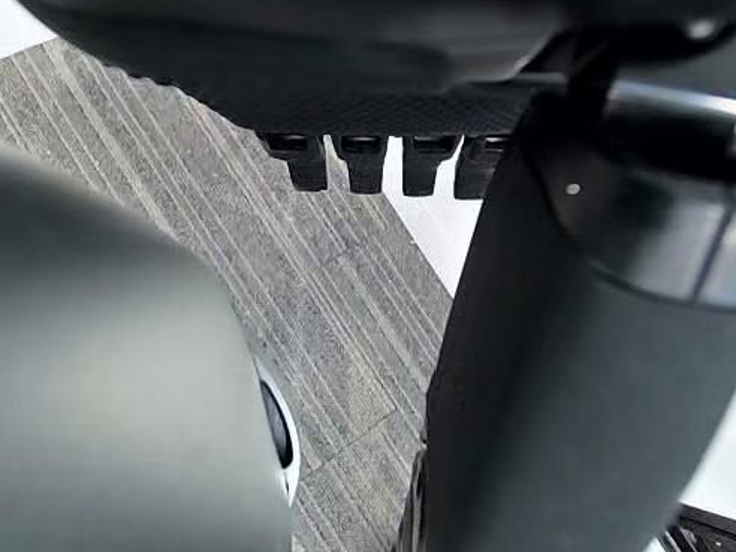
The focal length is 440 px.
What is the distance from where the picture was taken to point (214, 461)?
0.088m

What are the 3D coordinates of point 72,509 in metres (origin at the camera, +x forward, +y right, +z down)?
(0.064, -0.041, 0.032)

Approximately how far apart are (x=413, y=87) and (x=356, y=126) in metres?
0.026

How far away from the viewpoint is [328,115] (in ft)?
0.253

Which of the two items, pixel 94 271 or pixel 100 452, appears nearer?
pixel 100 452

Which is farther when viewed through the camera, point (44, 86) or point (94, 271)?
point (44, 86)

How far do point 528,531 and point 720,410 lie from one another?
0.025 m

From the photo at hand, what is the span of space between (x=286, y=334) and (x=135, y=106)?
359 millimetres

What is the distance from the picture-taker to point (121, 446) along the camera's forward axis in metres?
0.074

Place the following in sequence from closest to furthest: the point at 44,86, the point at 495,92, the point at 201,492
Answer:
the point at 495,92, the point at 201,492, the point at 44,86

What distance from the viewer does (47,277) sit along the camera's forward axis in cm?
8.9

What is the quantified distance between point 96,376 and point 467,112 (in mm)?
76

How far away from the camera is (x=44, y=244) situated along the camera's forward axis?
4.56 inches

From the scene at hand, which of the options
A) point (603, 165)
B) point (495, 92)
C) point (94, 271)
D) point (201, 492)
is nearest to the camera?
point (603, 165)

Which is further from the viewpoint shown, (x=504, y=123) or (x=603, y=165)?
(x=504, y=123)

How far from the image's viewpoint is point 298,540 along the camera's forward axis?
1.792ft

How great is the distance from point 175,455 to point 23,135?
2.165ft

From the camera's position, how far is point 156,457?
7.7 centimetres

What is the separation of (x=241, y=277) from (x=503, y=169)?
569mm

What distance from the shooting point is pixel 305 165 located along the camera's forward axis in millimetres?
123

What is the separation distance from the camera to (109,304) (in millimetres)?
104

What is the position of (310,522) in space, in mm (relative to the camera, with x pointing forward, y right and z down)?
(552, -68, 297)

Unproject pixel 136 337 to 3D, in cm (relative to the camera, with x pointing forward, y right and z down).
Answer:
(9.7, -4.8, 1.3)
